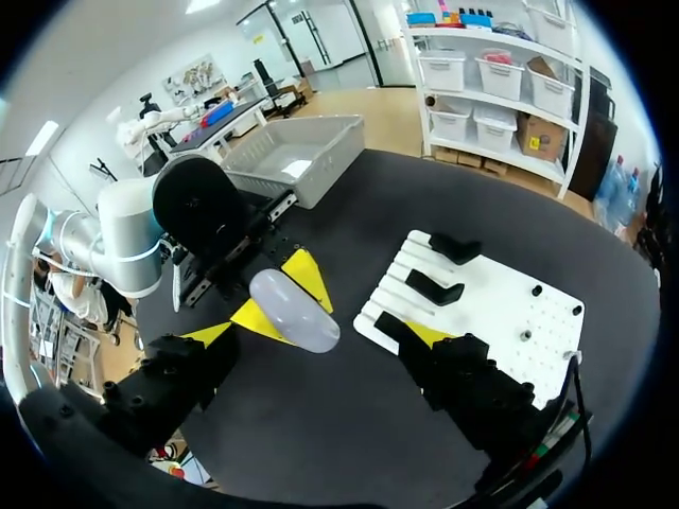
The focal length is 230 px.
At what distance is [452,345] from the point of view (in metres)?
0.069

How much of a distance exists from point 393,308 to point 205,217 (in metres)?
0.216

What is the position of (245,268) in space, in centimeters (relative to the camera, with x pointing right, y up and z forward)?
(-6.4, -1.7, 17.0)

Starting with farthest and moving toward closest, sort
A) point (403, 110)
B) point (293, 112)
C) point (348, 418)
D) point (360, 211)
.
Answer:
point (293, 112), point (403, 110), point (360, 211), point (348, 418)

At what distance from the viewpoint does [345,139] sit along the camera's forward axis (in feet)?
1.315

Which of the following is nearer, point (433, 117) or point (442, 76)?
point (442, 76)

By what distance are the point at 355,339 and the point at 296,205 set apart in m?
0.278

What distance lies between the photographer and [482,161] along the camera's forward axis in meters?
1.295

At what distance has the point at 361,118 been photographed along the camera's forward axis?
0.416 m

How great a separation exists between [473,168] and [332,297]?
1.637 meters

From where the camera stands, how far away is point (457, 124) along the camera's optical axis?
3.815 feet

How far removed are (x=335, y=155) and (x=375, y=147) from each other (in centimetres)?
161.7

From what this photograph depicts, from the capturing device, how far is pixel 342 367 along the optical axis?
0.760 ft

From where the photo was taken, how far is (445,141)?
1.333 metres

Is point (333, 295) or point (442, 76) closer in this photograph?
point (333, 295)

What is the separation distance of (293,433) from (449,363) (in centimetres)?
24.0

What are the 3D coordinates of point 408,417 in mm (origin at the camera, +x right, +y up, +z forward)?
(86, -177, 172)

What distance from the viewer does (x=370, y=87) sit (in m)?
2.942

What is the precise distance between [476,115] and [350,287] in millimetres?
1516

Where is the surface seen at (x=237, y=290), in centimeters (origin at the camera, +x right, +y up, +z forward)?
(-6.9, -3.3, 16.1)

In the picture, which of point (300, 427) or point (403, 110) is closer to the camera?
point (300, 427)

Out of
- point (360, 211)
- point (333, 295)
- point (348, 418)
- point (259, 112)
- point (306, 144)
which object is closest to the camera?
point (348, 418)

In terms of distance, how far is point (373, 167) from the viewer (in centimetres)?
42.2
